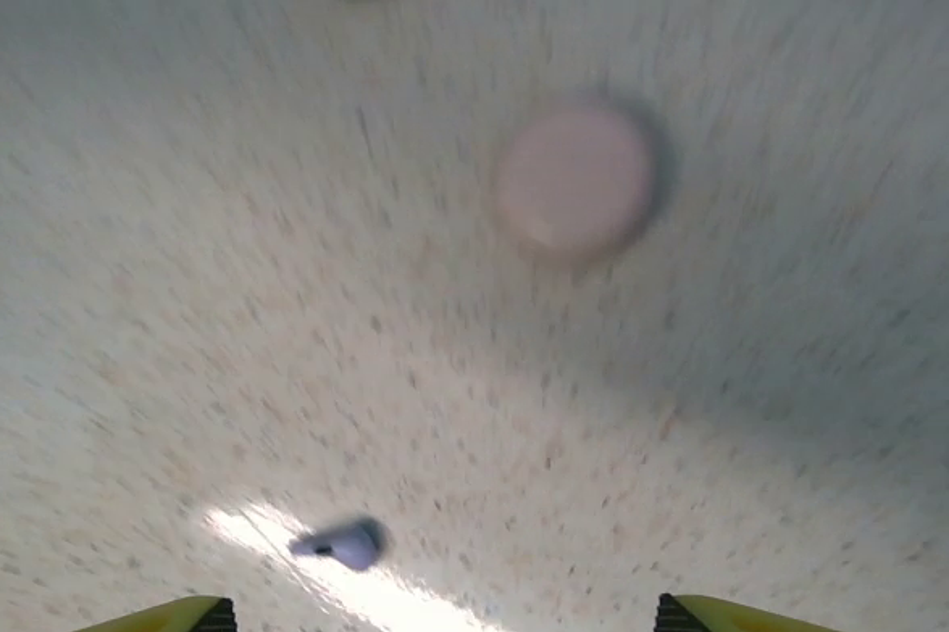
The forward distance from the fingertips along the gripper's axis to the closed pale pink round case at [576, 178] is 13.0 centimetres.
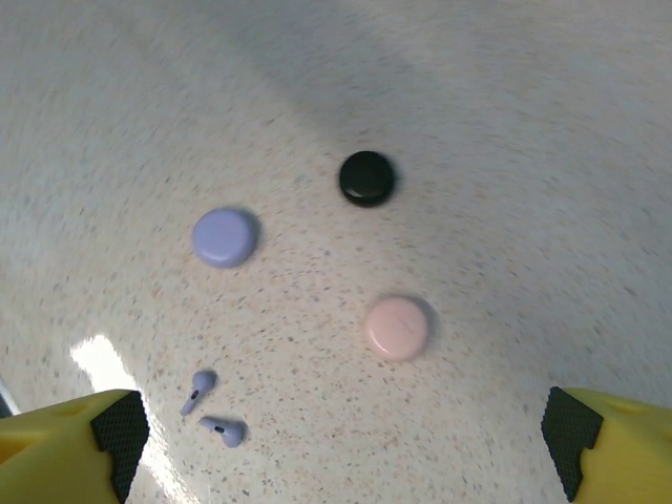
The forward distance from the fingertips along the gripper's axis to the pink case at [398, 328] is 17.7 centimetres.
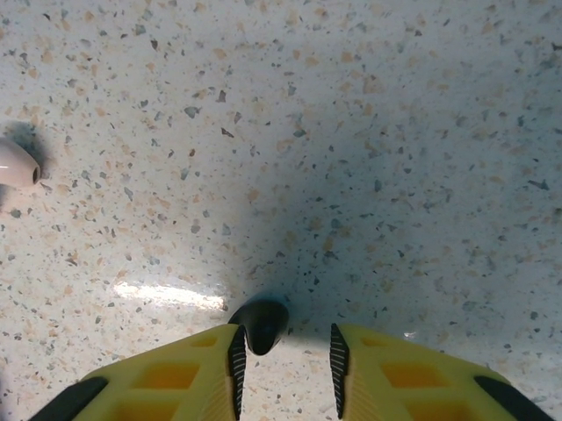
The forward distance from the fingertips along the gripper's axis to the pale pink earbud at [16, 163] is 2.7 centimetres.
